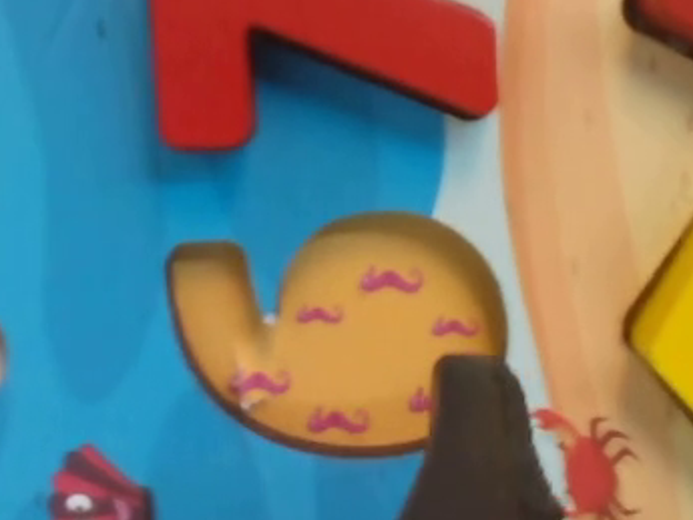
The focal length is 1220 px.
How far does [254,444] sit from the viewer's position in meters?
0.151

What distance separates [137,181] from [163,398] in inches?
1.06

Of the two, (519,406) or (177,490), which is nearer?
(519,406)

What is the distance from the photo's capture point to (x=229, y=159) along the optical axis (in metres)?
0.144

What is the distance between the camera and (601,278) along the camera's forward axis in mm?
145

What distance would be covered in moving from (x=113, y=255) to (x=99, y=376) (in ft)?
0.050

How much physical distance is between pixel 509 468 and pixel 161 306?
0.068 meters

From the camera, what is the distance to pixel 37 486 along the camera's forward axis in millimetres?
153

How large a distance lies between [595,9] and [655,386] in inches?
1.78

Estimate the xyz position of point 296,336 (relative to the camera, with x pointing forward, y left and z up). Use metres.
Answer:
(0.150, 0.006, -0.009)

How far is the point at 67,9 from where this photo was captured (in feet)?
0.467

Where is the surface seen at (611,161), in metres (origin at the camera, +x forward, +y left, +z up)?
(0.142, -0.031, 0.011)

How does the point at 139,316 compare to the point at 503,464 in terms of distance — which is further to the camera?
the point at 139,316

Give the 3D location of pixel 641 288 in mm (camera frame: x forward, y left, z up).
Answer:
(144, -35, -3)

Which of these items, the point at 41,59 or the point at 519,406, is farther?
the point at 41,59

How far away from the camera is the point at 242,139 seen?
13.8cm

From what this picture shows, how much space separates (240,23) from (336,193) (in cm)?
2.3

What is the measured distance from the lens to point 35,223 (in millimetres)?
147

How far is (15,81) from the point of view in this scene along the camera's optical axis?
0.474 feet

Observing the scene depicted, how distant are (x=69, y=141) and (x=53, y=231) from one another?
0.037 feet

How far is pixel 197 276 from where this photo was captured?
0.150 m
